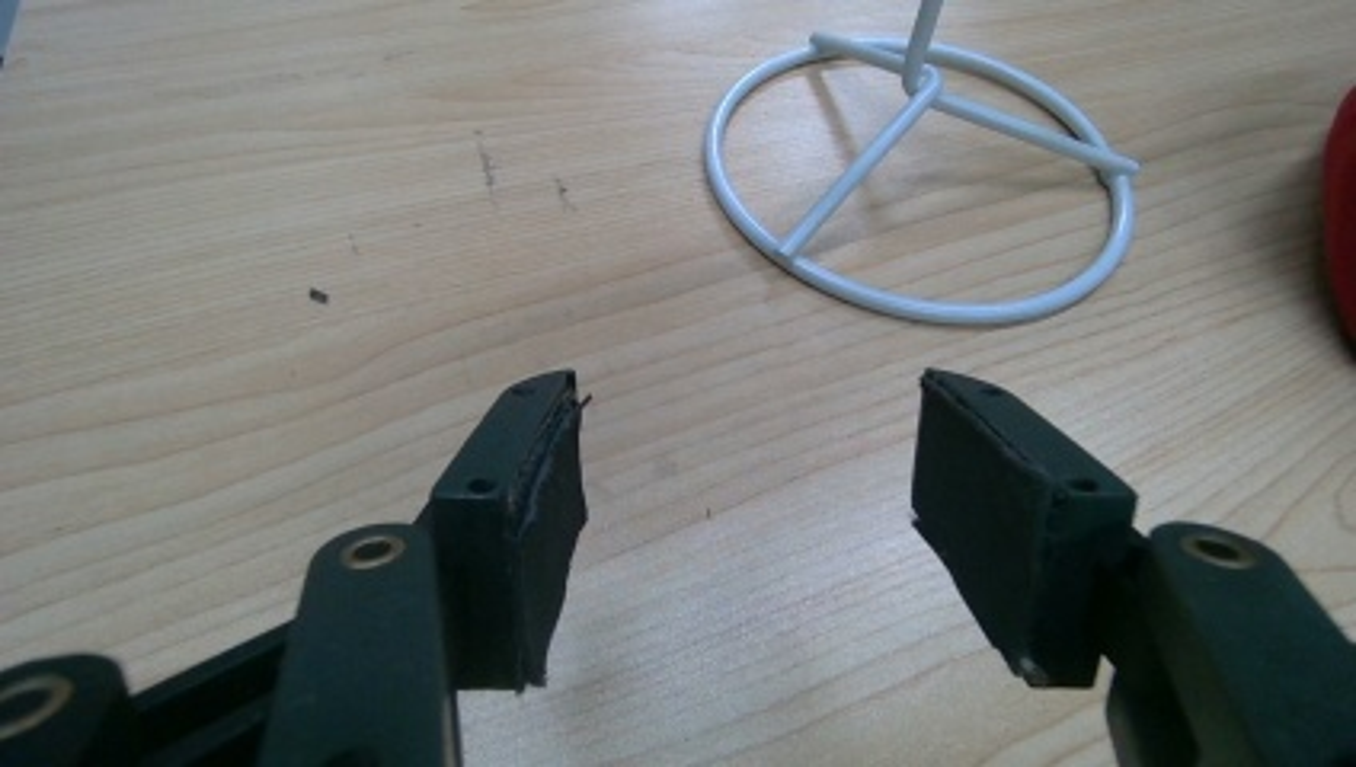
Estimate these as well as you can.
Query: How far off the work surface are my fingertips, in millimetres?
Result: 48 mm.
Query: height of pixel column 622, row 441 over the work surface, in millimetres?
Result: 0 mm.
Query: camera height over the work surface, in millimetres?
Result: 145 mm.
